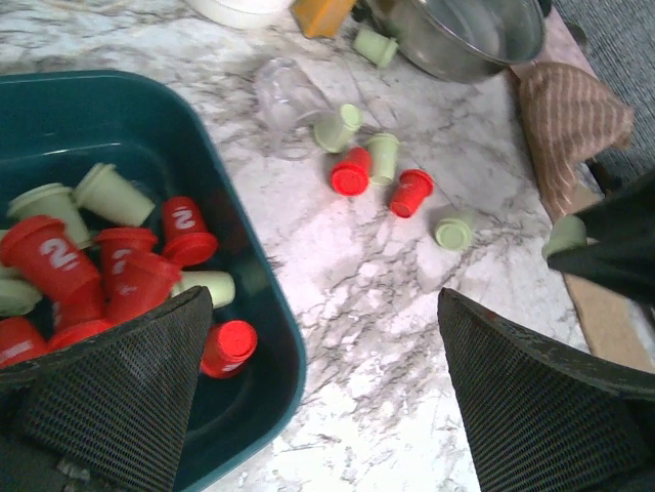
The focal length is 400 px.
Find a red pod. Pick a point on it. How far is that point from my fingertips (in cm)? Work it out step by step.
Where the fingertips would meet: at (310, 295), depth: about 15.0 cm
Red pod: at (37, 246), depth: about 20.3 cm
Forward = object depth - fingertip depth = 20.3 - 15.0 = 5.3 cm
Right of the fingertips: about -14.2 cm
Down from the fingertips: about -1.8 cm
Total distance = sqrt(forward^2 + right^2 + down^2) = sqrt(5.3^2 + (-14.2)^2 + (-1.8)^2) = 15.3 cm
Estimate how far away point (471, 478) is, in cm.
34.2
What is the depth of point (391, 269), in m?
0.380
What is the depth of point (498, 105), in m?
0.567
